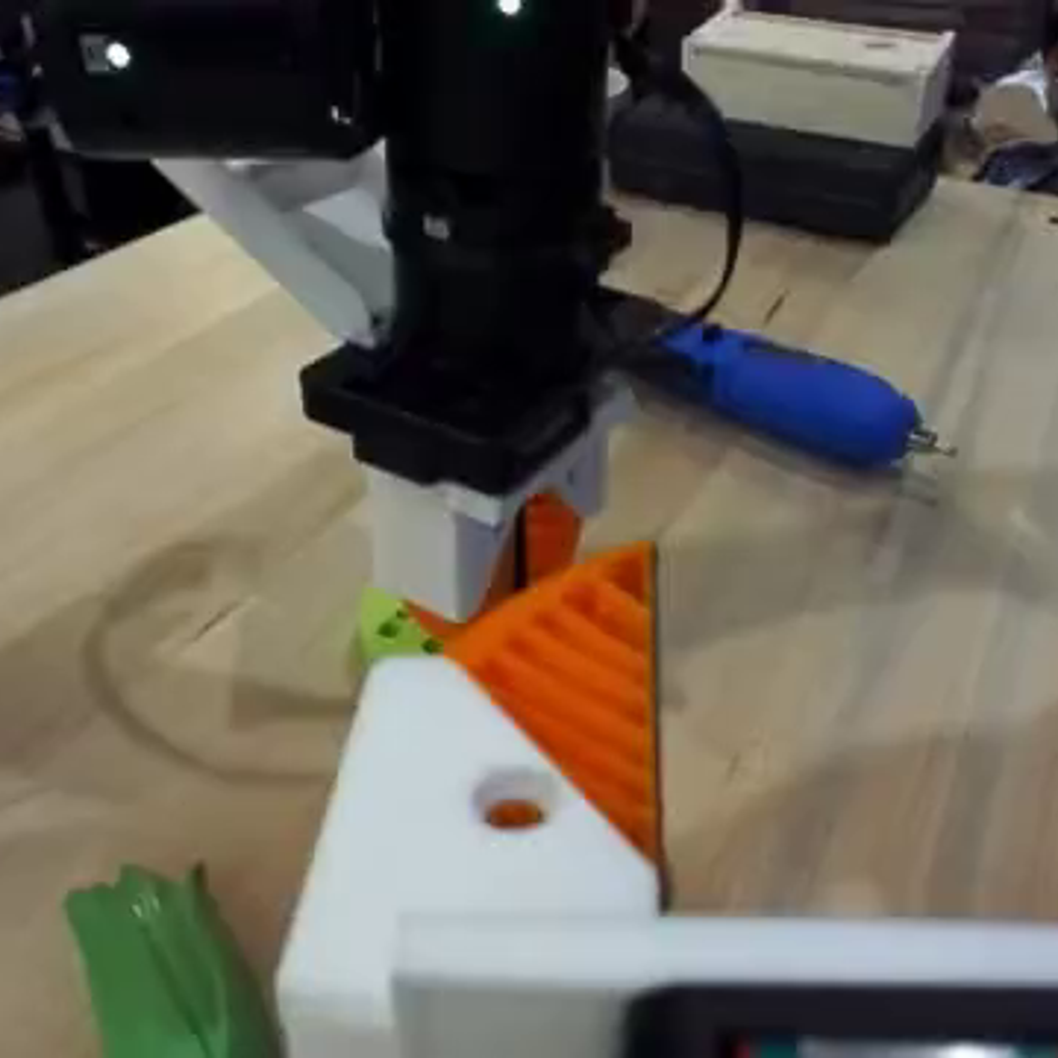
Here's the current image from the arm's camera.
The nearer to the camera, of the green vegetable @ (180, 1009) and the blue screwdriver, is the green vegetable.
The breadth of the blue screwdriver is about 0.04 metres.
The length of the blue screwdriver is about 0.16 metres.
